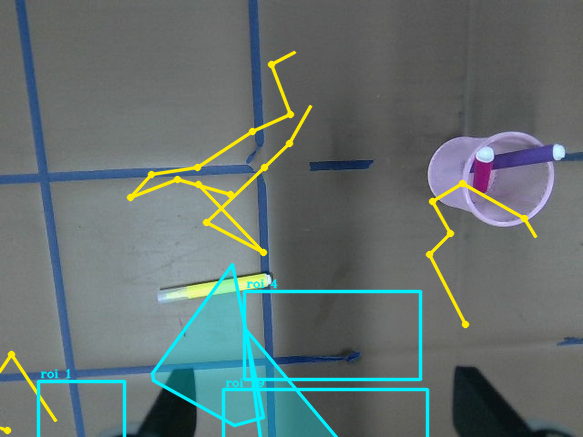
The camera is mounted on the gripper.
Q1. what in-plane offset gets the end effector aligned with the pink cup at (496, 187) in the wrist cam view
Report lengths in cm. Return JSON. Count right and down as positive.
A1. {"right_cm": 22.2, "down_cm": -6.1}

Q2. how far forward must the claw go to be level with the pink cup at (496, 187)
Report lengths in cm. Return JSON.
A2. {"value_cm": 33.4}

